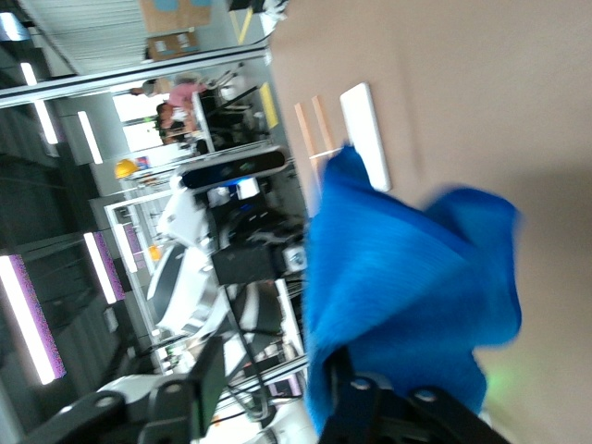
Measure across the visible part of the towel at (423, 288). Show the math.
True size ~ 9.2 cm
Edges: (305, 290), (517, 287)
Apparent size = sqrt((517 - 305)**2 + (290 - 287)**2) = 212 px
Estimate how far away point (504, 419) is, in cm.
67.1
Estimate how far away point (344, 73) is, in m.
0.851
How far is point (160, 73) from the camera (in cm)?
111.2
